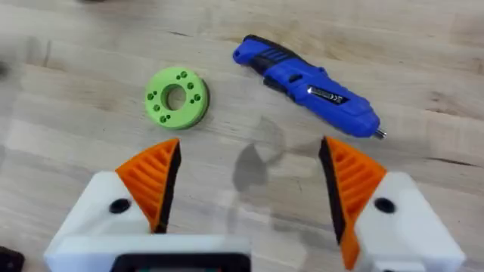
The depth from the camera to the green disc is 39 cm.
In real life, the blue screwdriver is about 22 cm long.
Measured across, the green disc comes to 9 cm.
